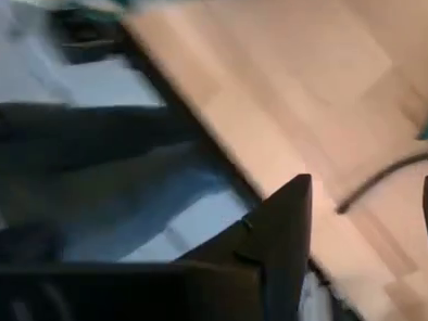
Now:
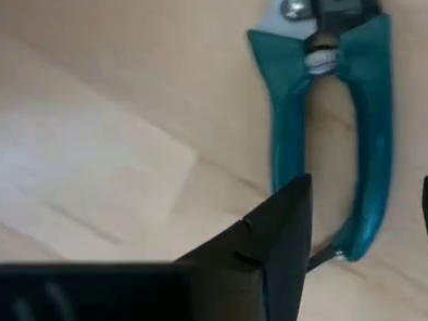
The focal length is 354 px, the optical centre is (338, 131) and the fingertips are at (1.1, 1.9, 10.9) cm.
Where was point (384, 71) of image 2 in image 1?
out of view
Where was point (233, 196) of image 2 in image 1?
[404, 98]
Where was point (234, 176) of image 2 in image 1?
[409, 84]
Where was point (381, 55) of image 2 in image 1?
out of view
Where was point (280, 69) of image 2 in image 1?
out of view
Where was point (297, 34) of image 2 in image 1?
out of view
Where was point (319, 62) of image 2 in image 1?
out of view
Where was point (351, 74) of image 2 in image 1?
out of view
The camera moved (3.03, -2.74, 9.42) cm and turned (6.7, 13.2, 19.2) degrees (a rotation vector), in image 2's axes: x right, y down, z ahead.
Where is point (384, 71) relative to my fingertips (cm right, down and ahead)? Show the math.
Match in image 1: out of view, so can't triangulate
Depth ≈ 12.4 cm
Right of the camera = (x - centre x) × depth / focal length = (384 - 338) × 12.4 / 354 = 1.6 cm
Down from the camera = (y - centre y) × depth / focal length = (71 - 131) × 12.4 / 354 = -2.1 cm
Offset = (right, down, depth) - fingertips = (1.6, -2.1, 12.4) - (1.1, 1.9, 10.9) = (0.5, -4.0, 1.5) cm
Between the fingers? no
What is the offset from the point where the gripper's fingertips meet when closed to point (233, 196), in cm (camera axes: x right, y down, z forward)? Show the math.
Match in image 1: (404, 98)
Lens distortion: small
Without the rotation = (404, 98) rotated by (-6.7, -13.2, -19.2) degrees = (316, 133)
Parallax in x = 316 - 233 = 83 px
Pixels from centre = 316 - 338 = -22 px
Depth = (focal length × move right - pixels from centre × move ahead) / parallax = (354 × 3.03 - (-22) × 9.42) / 83 = (1072.62 - (-207.24)) / 83 = 1279.86 / 83 = 15.4 cm
Right of the camera = (x - centre x) × depth / focal length = (233 - 338) × 15.4 / 354 = -4.6 cm
Down from the camera = (y - centre y) × depth / focal length = (196 - 131) × 15.4 / 354 = 2.8 cm
Offset = (right, down, depth) - fingertips = (-4.6, 2.8, 15.4) - (1.1, 1.9, 10.9) = (-5.7, 0.9, 4.5) cm
Between the fingers? no
